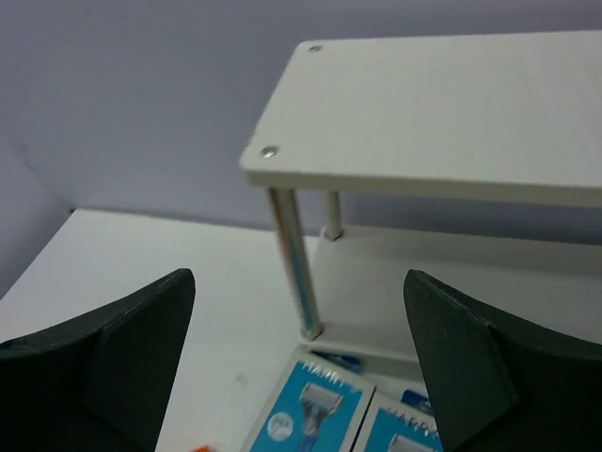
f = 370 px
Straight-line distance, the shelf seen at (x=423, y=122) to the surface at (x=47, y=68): 54 centimetres.
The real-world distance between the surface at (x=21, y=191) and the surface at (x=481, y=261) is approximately 82 centimetres.
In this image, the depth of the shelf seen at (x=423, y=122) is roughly 25 centimetres.
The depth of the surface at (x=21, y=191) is 71 centimetres.
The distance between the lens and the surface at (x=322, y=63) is 33 centimetres.
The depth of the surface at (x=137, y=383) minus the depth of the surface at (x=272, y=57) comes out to -33 centimetres.
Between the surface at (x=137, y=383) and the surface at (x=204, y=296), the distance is 51 centimetres.
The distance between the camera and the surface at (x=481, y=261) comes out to 50 centimetres.
